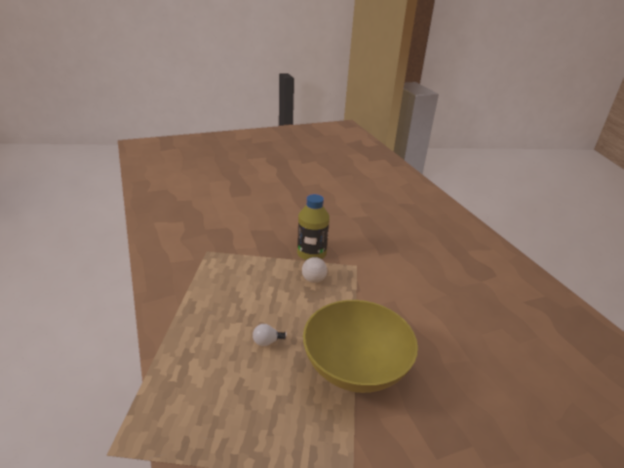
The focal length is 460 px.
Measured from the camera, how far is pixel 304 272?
2.519 ft

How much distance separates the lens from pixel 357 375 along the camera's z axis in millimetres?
620

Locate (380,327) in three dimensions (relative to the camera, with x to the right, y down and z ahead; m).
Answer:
(0.100, 0.136, 0.669)

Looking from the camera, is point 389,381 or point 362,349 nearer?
point 389,381

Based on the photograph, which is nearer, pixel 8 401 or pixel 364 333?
pixel 364 333

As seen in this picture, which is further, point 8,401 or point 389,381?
point 8,401

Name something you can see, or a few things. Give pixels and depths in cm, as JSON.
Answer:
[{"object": "bowl", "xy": [360, 345], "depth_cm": 66.6}, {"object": "ball", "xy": [314, 270], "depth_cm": 75.9}, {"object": "bulb", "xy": [267, 334], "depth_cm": 64.5}, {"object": "bottle", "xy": [313, 228], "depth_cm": 80.0}]

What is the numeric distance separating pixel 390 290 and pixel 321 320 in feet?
0.574

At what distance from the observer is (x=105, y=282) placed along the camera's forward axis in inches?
84.60

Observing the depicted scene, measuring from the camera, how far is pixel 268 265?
0.820 metres

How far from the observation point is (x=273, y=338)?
0.650m

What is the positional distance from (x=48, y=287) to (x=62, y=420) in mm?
769

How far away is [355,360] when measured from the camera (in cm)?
64.3

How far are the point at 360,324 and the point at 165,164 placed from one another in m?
0.710

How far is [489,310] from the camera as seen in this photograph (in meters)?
0.751

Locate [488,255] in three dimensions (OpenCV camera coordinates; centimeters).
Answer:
(34.0, 4.2, 88.2)

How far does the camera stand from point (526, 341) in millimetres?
696

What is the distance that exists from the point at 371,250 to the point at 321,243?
0.374ft
